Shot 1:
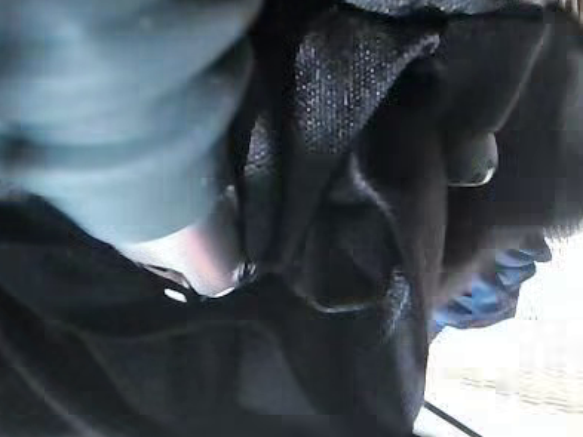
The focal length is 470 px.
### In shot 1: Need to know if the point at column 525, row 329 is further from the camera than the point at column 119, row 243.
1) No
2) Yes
2) Yes

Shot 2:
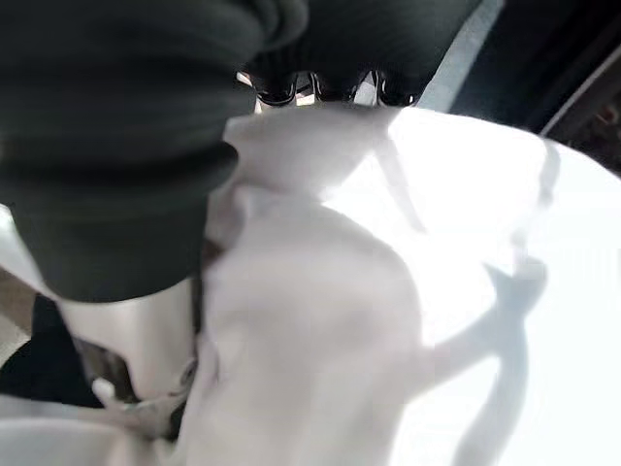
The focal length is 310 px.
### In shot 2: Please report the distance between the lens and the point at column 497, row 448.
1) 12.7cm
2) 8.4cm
2) 8.4cm

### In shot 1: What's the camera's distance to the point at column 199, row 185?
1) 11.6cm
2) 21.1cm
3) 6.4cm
3) 6.4cm

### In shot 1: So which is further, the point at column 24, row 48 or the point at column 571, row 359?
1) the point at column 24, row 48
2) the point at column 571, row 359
2) the point at column 571, row 359

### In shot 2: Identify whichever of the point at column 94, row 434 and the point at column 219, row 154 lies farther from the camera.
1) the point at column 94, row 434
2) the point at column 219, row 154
1) the point at column 94, row 434

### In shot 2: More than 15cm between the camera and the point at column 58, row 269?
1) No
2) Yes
1) No

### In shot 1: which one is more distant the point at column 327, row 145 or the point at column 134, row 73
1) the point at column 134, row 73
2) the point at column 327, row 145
2) the point at column 327, row 145

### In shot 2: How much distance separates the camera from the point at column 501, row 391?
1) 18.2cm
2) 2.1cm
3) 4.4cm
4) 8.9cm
4) 8.9cm

